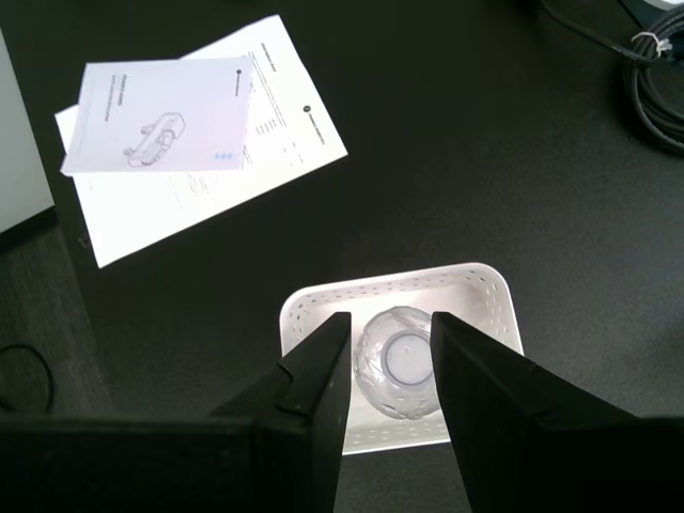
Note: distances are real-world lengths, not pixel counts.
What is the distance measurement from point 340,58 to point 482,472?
1.592 ft

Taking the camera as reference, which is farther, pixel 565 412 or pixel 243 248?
pixel 243 248

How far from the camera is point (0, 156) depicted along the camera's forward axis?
112.3 cm

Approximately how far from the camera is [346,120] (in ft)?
1.498

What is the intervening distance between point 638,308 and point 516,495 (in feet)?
1.317

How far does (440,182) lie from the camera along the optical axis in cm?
43.0

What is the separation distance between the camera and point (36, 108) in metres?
0.495

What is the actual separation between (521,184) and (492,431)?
0.396m

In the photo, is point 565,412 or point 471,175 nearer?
point 565,412

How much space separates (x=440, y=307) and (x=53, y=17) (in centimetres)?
59.8

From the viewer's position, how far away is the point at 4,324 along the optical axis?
1.426 metres

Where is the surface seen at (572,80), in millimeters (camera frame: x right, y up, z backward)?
(237, 191, -446)

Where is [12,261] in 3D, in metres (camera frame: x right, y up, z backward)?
(-1.219, -0.014, -1.477)

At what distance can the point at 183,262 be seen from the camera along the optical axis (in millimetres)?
431

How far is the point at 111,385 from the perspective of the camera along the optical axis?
0.406 meters

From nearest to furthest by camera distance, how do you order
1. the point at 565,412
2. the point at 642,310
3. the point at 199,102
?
the point at 565,412 < the point at 642,310 < the point at 199,102

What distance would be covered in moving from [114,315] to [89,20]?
383 mm

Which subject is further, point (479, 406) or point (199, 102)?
point (199, 102)

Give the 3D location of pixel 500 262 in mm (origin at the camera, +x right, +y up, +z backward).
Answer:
(143, -5, -404)

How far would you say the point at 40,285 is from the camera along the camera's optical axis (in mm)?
1447

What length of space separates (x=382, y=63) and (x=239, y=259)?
0.887 ft

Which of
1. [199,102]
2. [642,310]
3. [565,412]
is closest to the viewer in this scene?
[565,412]

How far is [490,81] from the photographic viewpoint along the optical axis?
0.454 m
